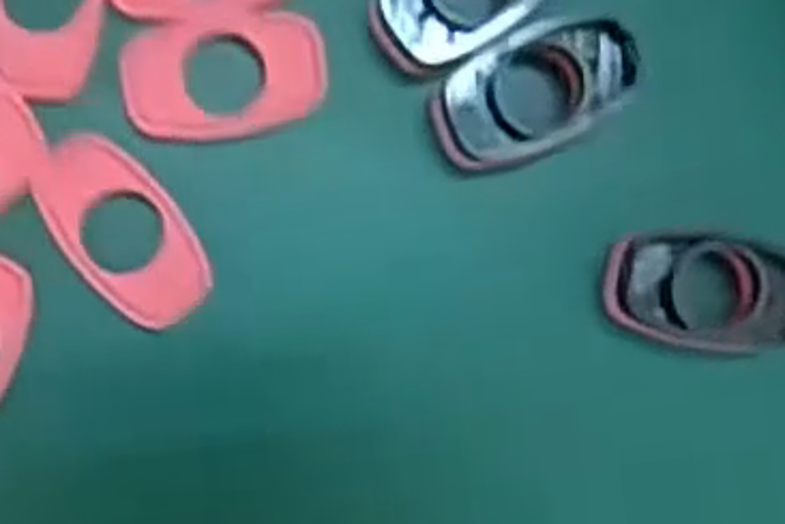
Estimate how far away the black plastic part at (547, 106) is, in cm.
20.8
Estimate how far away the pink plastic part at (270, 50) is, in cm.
20.8
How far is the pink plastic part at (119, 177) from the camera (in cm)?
20.9
